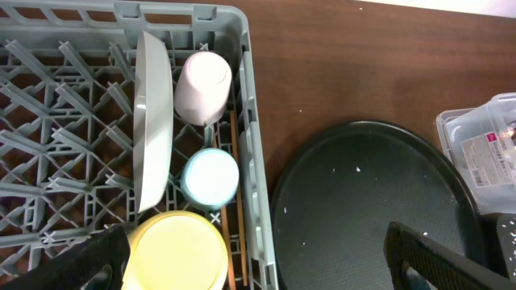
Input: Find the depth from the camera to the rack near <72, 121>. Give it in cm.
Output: The rack near <72, 121> is at a depth of 35.7 centimetres.
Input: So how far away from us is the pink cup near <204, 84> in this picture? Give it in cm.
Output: In this image, the depth of the pink cup near <204, 84> is roughly 30.4 centimetres.
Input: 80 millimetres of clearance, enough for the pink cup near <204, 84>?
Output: Yep.
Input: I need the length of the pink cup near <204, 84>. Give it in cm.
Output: The true length of the pink cup near <204, 84>, not its pixel size, is 9.9 centimetres.
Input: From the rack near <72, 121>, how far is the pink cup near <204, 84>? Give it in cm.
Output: The distance of the rack near <72, 121> from the pink cup near <204, 84> is about 20.3 centimetres.
